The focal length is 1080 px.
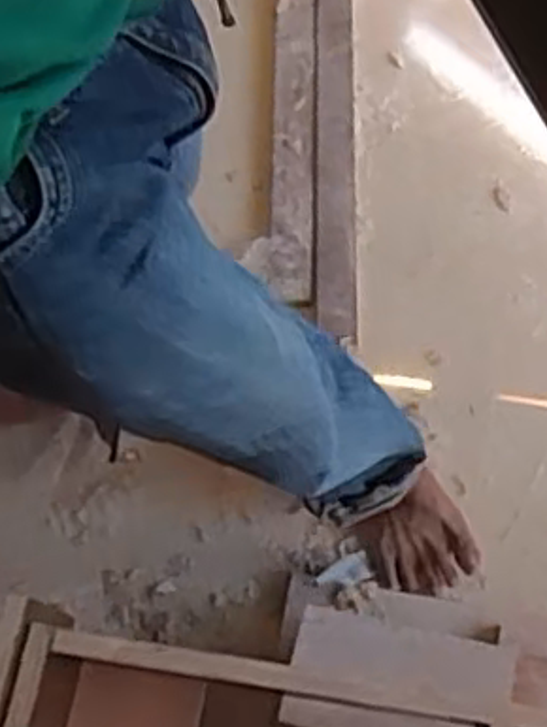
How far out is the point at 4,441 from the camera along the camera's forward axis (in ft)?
4.11

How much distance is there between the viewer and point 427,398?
1.23 m

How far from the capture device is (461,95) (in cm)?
136.6

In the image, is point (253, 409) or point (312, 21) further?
point (312, 21)

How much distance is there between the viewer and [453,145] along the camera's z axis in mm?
1351

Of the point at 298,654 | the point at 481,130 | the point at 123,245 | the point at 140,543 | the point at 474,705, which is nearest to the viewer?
the point at 123,245

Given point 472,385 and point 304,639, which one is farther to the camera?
point 472,385

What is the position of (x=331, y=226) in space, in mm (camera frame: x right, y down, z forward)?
(70, -164, 1291)

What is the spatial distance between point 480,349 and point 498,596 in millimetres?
291

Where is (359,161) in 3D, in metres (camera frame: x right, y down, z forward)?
(0.107, -0.252, 1.330)

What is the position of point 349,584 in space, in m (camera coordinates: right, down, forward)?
(0.082, 0.236, 1.149)

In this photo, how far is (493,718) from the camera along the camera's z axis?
0.85m

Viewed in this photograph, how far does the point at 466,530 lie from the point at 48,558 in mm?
458

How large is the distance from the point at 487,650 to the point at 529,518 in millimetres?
166

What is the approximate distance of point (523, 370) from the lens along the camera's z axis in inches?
48.94

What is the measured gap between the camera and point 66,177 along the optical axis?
1.706 ft

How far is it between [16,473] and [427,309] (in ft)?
1.66

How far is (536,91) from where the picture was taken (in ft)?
1.60

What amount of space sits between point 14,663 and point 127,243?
0.45 m

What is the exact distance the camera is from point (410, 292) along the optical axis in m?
1.28

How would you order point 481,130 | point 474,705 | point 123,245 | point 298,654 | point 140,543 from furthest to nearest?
1. point 481,130
2. point 140,543
3. point 298,654
4. point 474,705
5. point 123,245

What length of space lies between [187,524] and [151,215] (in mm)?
671

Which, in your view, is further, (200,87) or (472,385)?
(472,385)
